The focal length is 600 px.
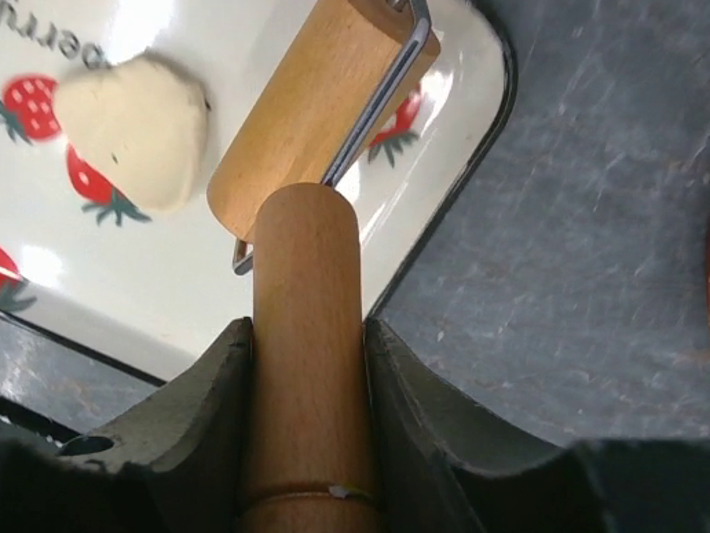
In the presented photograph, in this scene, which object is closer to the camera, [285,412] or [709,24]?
[285,412]

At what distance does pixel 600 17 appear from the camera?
0.261 meters

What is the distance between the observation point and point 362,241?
31.3cm

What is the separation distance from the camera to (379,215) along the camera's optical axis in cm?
30.6

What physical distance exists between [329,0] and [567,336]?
0.241 meters

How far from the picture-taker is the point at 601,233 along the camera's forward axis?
1.014 ft

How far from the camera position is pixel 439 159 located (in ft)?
0.951

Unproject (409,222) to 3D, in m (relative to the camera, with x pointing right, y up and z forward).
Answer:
(0.027, 0.023, 0.307)

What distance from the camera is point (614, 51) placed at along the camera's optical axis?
0.267 metres

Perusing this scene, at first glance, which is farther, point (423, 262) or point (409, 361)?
point (423, 262)

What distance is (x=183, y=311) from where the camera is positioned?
34.0 cm

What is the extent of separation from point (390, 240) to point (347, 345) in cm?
19.0

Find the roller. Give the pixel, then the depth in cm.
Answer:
(324, 102), 18.0 cm

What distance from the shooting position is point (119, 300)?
338 millimetres

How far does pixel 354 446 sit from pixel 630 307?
0.871 ft

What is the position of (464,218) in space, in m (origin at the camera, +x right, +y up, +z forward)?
(0.055, 0.025, 0.308)

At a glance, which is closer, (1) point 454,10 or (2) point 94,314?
(1) point 454,10

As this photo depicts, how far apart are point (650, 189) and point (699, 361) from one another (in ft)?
0.374
